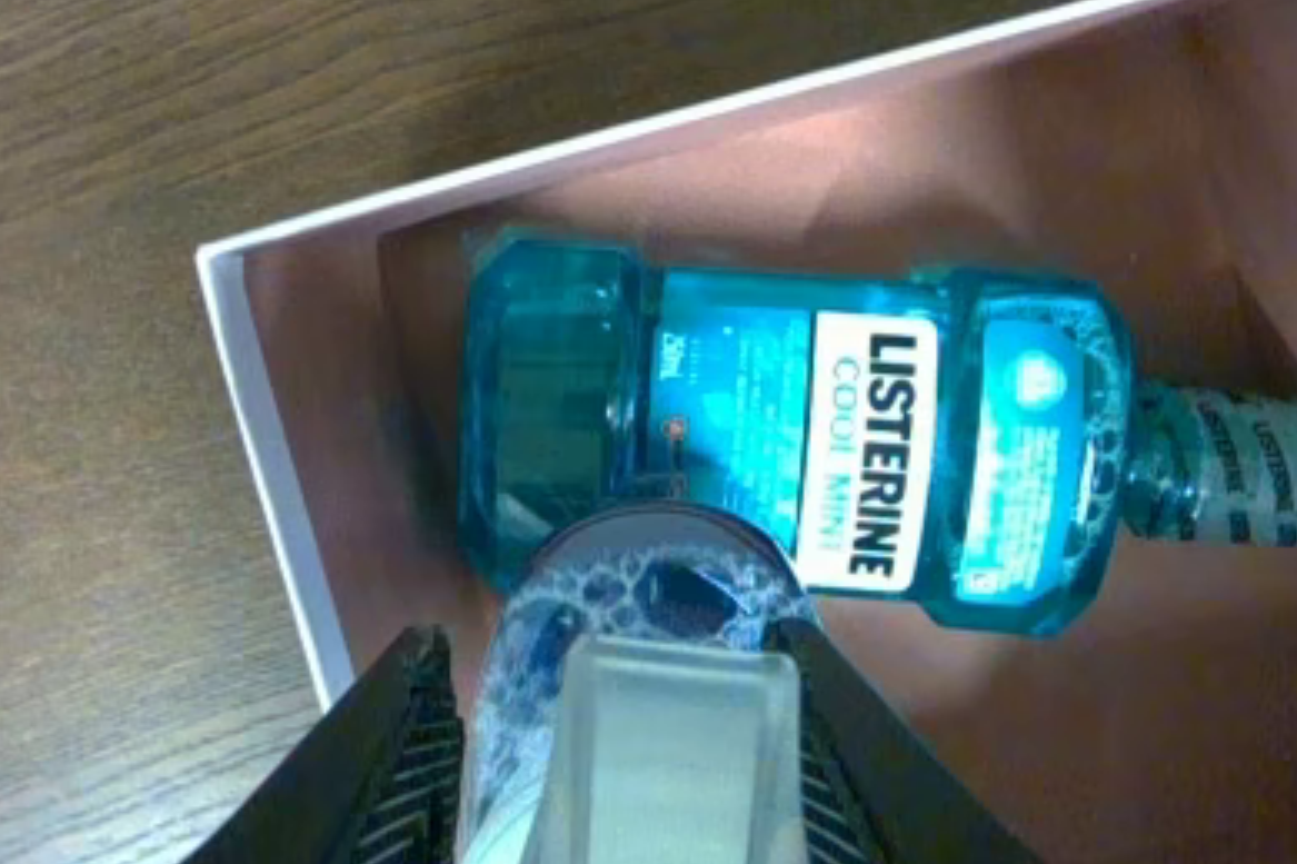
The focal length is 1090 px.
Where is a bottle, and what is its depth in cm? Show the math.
Pixel: (888, 415)
Opposite edges: (884, 595), (912, 276)
Span in pixels = √((912 − 884)² + (595 − 276)²) = 320 px
Real span ≈ 6.7 cm
Depth = focal length × real span / span in pixels = 1090 × 6.7 / 320 = 22.8 cm
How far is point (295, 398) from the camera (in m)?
0.186
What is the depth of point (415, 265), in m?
0.259
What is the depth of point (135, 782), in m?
0.277
